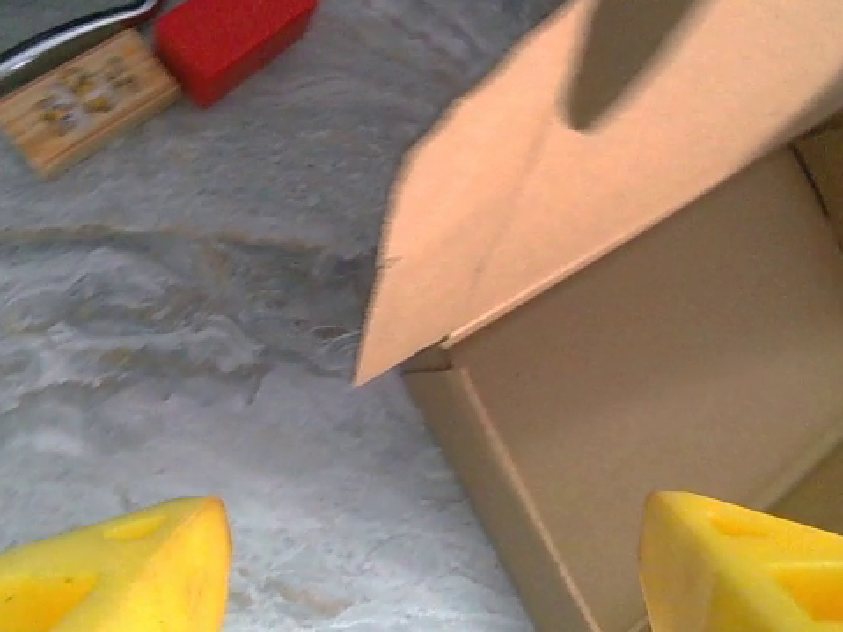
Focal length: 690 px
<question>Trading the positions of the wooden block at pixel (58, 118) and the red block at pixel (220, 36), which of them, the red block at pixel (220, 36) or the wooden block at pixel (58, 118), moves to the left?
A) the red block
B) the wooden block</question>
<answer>A)</answer>
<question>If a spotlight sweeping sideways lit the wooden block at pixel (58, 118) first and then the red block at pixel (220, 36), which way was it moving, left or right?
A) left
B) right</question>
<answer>B)</answer>
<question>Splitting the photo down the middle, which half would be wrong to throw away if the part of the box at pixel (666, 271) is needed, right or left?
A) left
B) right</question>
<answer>B)</answer>
